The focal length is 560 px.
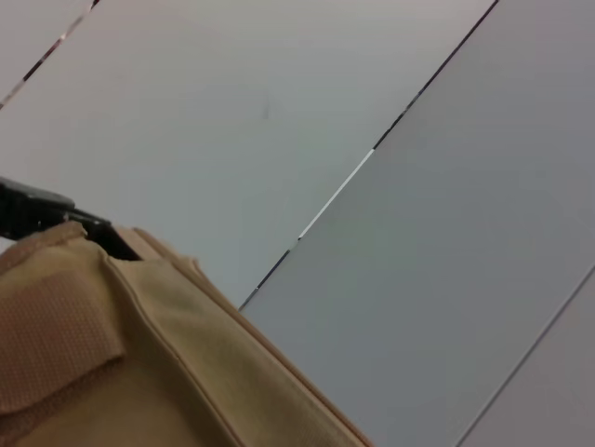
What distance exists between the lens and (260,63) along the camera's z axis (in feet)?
2.503

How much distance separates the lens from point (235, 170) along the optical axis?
78.9 cm

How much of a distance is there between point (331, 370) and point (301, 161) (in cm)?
30.1

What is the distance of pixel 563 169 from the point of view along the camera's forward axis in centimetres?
66.5

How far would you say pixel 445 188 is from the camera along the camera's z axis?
2.440 feet

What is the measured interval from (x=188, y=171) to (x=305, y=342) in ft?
0.914

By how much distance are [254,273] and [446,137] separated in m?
0.340

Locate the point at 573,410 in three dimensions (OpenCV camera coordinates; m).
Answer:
(0.252, 0.173, 0.532)

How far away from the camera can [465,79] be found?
0.820 meters

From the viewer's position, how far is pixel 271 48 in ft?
2.502

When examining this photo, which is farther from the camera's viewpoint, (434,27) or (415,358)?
(434,27)

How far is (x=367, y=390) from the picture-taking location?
0.658m

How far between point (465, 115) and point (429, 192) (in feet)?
0.418

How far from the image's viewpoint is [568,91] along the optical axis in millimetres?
720

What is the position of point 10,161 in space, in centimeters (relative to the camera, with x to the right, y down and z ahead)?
(-35.0, -7.6, 67.9)

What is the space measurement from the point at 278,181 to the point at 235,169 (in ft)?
0.219

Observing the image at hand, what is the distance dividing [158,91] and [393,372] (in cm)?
45.1

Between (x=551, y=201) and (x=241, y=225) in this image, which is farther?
(x=241, y=225)

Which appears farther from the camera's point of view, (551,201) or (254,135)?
(254,135)

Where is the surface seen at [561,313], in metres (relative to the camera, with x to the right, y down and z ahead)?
(0.257, 0.088, 0.567)

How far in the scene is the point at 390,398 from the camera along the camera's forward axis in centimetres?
63.5
